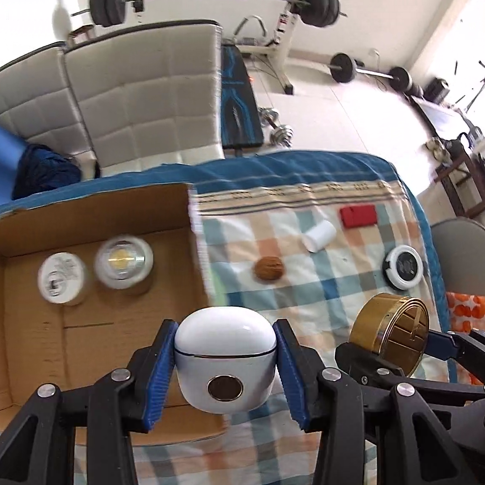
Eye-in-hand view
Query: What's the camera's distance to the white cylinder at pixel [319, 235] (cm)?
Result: Looks like 34.4cm.
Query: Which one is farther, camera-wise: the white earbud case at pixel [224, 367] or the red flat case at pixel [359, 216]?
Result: The red flat case, by depth.
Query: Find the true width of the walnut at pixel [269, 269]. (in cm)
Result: roughly 4.1cm
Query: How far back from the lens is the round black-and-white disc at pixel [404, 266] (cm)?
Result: About 34.5cm from the camera.
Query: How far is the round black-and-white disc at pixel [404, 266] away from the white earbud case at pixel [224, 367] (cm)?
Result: Close to 38.5cm.
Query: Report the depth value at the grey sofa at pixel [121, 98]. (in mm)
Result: It's roughly 546mm from the lens.
